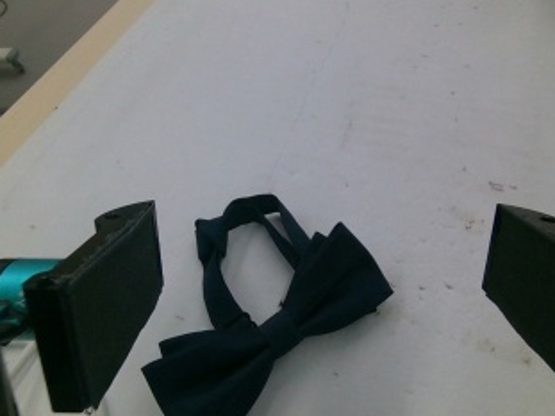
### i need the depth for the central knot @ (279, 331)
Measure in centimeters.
It's roughly 18cm from the lens.

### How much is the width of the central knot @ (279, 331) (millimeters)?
About 15mm.

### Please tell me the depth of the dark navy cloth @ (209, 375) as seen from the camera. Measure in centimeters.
Its depth is about 17cm.

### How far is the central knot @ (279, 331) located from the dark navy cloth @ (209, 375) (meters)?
Close to 0.04m.

